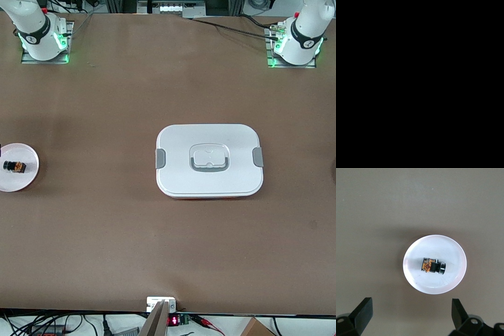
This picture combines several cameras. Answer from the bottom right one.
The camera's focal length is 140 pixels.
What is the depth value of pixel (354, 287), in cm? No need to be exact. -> roughly 43 cm
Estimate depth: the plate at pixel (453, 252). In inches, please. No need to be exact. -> roughly 16 in
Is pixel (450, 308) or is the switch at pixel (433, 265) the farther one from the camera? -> pixel (450, 308)
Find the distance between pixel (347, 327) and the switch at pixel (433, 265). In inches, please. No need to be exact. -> roughly 12 in
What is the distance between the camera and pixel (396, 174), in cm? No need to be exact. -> roughly 34 cm
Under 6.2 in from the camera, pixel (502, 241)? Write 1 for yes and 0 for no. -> 0
